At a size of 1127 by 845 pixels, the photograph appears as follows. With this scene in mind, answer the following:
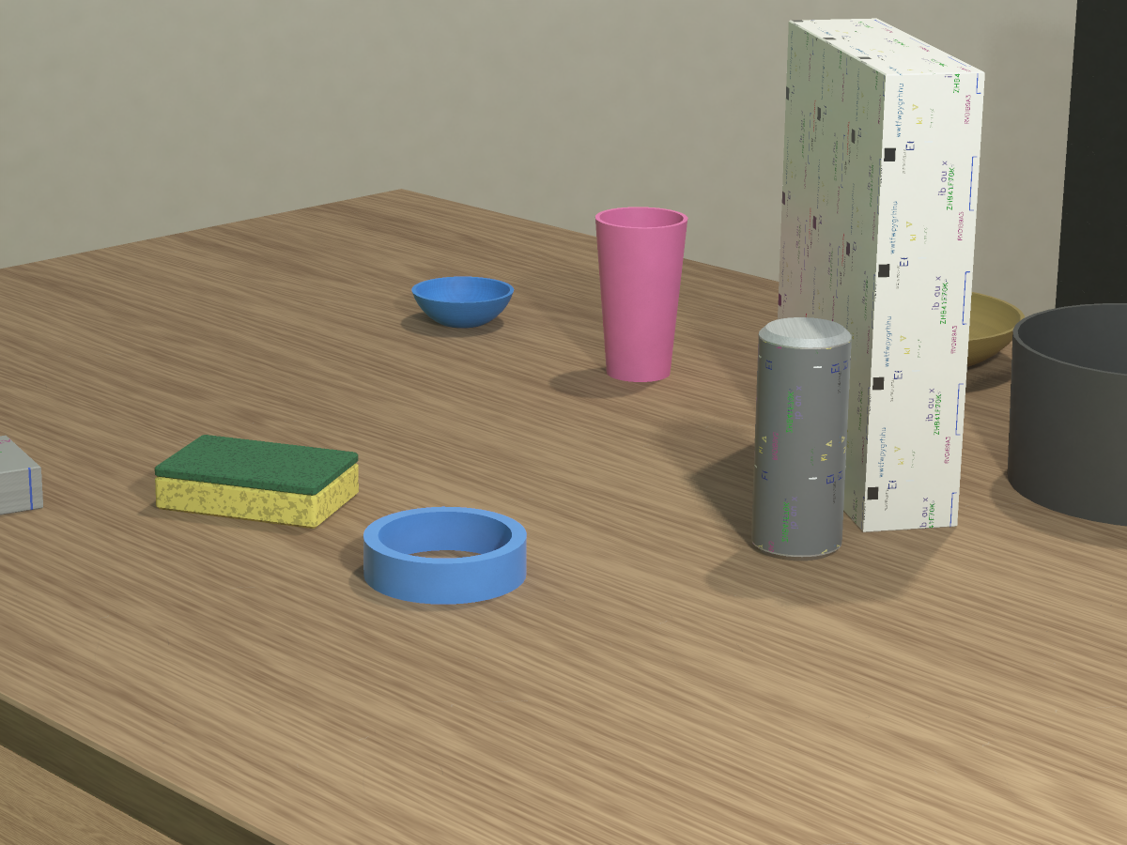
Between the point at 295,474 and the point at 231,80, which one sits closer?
the point at 295,474

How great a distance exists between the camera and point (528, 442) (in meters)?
1.695

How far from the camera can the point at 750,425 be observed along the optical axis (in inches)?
68.28

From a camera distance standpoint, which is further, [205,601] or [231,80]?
[231,80]

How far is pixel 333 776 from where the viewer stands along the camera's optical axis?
1216 mm

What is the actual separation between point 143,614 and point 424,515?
0.593 ft

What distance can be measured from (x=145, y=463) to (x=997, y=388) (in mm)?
603

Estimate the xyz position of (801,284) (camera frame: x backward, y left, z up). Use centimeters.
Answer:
(-163.6, -15.1, 8.8)

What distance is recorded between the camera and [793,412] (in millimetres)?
1462

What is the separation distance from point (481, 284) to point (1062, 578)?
0.660m

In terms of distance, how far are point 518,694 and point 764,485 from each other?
0.247 meters

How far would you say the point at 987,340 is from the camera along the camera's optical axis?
5.953 ft

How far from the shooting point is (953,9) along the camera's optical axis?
15.372 ft

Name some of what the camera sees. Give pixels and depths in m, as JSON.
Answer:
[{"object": "bowl", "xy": [462, 299], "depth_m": 1.995}, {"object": "sponge", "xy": [256, 481], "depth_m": 1.536}]

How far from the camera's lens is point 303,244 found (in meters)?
2.198

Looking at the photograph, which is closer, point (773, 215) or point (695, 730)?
point (695, 730)

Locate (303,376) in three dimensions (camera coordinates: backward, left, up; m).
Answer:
(-1.833, 0.185, 0.033)

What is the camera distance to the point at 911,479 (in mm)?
1534
